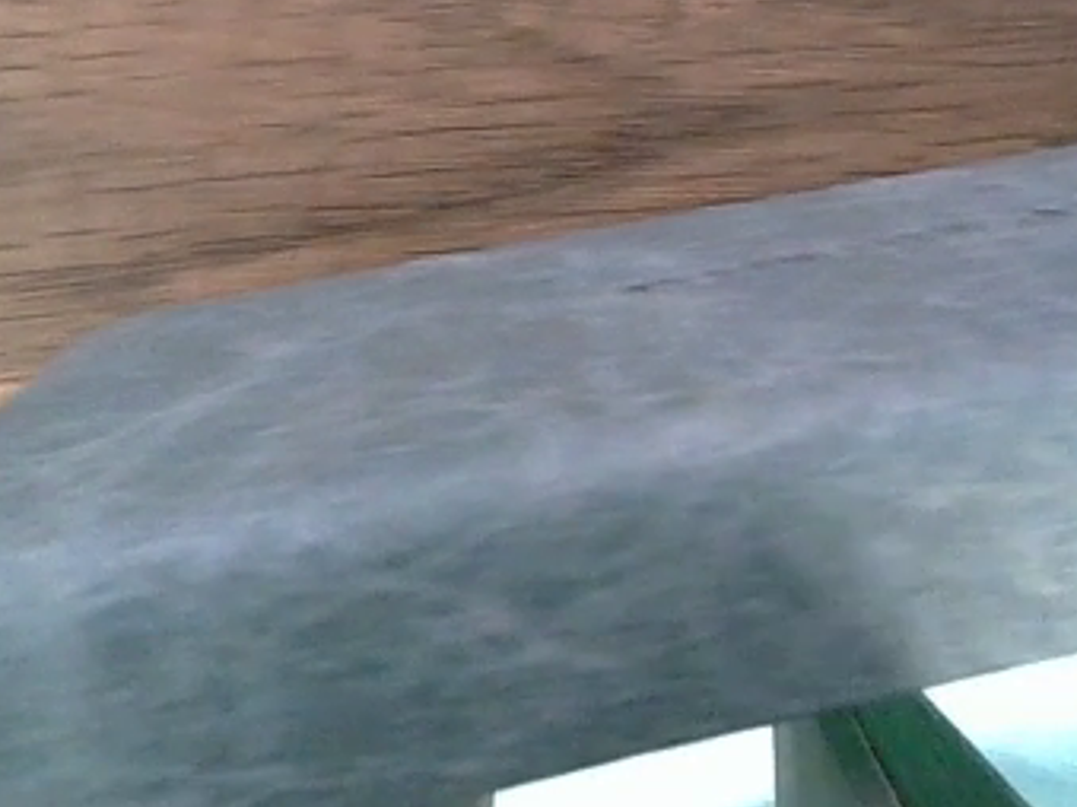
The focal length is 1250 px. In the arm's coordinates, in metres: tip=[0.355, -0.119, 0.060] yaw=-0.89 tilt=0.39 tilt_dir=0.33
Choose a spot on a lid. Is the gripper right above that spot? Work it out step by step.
Lid: at (716, 455)
Spot straight below the gripper: (573, 505)
Offset right in the image: about 0.000 m
Offset up in the image: about 0.026 m
Image right, in the arm's axes = (cos(yaw), sin(yaw)) = (cos(-0.89), sin(-0.89)) = (0.629, -0.777)
Image up, in the arm's axes = (-sin(yaw), cos(yaw)) = (0.777, 0.629)
Move = offset right * image right + offset up * image up = 0.000 * (0.629, -0.777) + 0.026 * (0.777, 0.629) = (0.020, 0.016) m
Goal = tip + move = (0.355, -0.119) + (0.020, 0.016) = (0.375, -0.103) m
Distance to move = sqrt(0.020^2 + 0.016^2) = 0.026 m
Lined up (within 0.02 m)? 0.026 >= 0.02, so no
